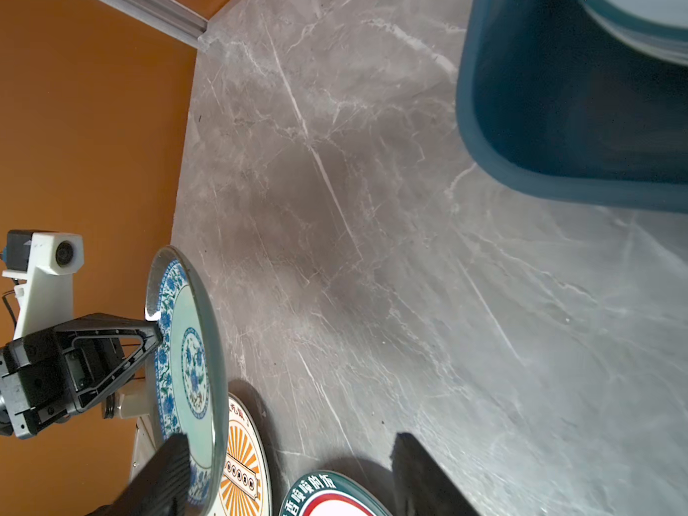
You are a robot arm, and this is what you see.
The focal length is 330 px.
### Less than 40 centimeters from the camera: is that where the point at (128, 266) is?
No.

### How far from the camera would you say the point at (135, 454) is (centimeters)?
About 65.8 centimeters.

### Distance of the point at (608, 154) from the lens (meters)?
About 0.179 meters.

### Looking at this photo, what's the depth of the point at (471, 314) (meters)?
About 0.226 meters.

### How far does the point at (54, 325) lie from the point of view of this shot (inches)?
About 9.7 inches.

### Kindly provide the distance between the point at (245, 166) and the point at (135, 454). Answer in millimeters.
About 640 millimeters.

